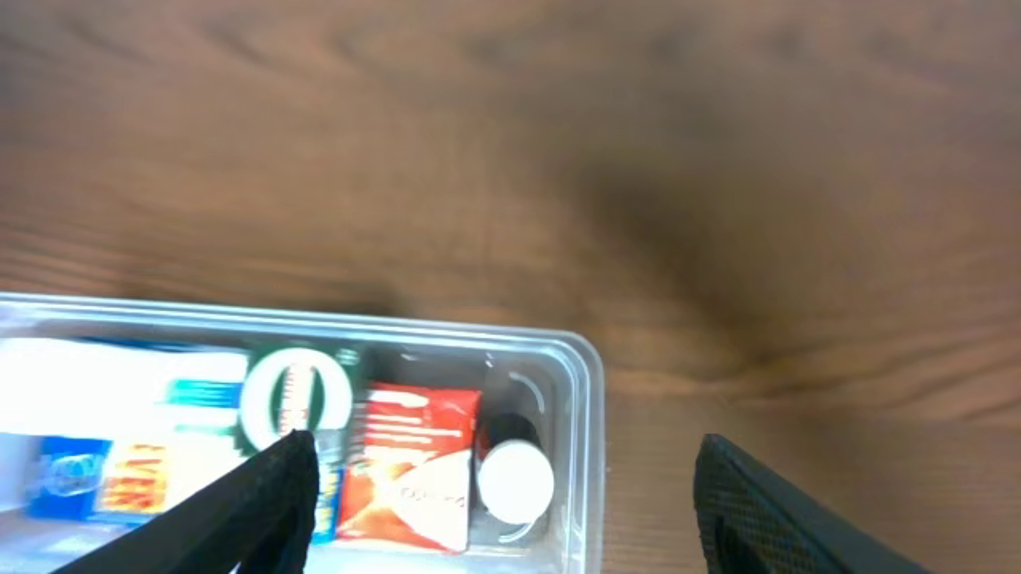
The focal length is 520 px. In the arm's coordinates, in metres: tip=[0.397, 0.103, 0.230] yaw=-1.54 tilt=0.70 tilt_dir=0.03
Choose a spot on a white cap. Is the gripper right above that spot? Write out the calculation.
White cap: at (516, 471)
Spot straight below the gripper: (508, 448)
Offset right in the image ≈ 0.004 m
Offset up in the image ≈ -0.009 m
Image right, in the arm's axes = (cos(yaw), sin(yaw)) = (cos(-1.54), sin(-1.54)) = (0.031, -1.000)
Image up, in the arm's axes = (-sin(yaw), cos(yaw)) = (1.000, 0.031)
Move = offset right × image right + offset up × image up = 0.004 × (0.031, -1.000) + (-0.009) × (1.000, 0.031) = (-0.009, -0.004) m
New position = tip + move = (0.397, 0.103) + (-0.009, -0.004) = (0.388, 0.099) m
Distance to move = √((-0.009)² + (-0.004)²) = 0.010 m
Lined up (within 0.02 m)? 0.010 < 0.02, so yes
